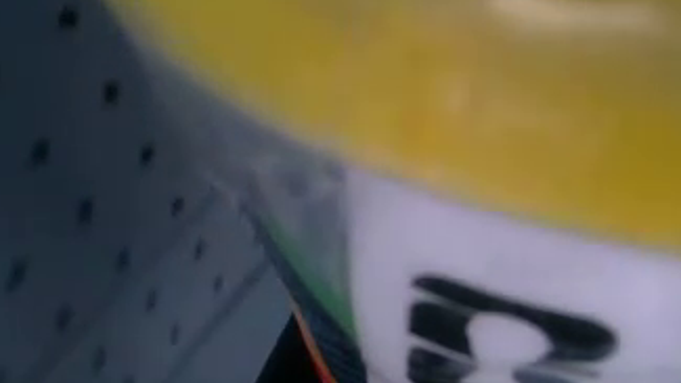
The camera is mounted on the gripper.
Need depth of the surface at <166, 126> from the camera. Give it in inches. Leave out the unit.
8.9
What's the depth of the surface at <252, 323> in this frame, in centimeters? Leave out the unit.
29.6
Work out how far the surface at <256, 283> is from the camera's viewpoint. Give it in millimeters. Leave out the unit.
299
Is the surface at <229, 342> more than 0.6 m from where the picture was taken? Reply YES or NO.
NO.
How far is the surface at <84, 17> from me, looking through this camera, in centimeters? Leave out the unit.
18.9
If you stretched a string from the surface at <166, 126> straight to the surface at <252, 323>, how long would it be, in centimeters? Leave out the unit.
10.4
